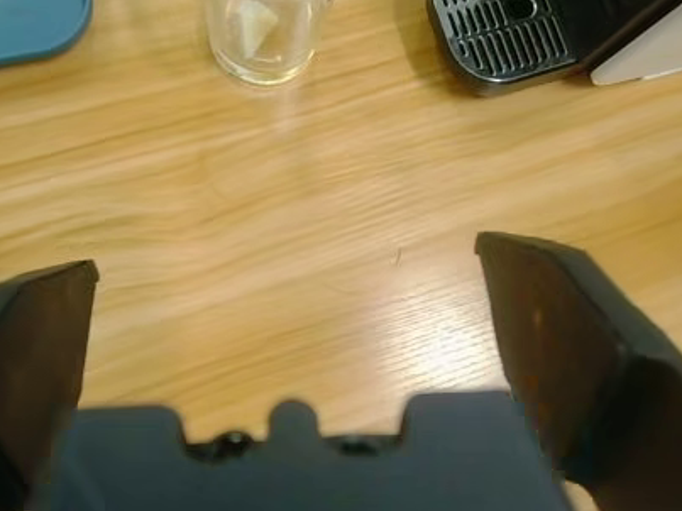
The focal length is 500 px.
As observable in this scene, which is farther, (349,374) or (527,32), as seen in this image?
(527,32)

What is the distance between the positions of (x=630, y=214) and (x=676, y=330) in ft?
0.26

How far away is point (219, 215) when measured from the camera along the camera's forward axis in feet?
0.95

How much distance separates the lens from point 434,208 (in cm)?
31.8

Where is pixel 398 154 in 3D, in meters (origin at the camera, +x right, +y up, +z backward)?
(0.034, 0.061, -0.319)

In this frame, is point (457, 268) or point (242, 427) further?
point (457, 268)

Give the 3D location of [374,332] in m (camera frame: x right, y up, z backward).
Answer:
(0.020, -0.045, -0.297)

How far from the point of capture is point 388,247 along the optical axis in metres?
0.31

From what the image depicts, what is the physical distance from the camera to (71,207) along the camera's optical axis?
27.1 centimetres

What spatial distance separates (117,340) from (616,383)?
0.25 metres

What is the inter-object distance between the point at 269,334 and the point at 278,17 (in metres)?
0.16

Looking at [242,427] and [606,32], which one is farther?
[606,32]

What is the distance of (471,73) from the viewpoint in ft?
1.02

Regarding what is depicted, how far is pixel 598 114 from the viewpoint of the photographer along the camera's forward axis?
354mm

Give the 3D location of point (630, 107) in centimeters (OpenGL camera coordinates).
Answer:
(18.6, 9.5, -36.0)

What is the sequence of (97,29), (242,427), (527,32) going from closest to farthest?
1. (242,427)
2. (97,29)
3. (527,32)

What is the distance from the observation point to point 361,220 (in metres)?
0.31

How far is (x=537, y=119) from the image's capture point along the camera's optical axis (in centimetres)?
34.4

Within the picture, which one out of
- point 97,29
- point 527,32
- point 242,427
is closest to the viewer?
point 242,427

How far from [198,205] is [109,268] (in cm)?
6.2

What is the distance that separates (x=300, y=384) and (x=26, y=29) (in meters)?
0.26

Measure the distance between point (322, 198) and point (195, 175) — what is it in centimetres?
7.6

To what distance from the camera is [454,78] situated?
33.6cm
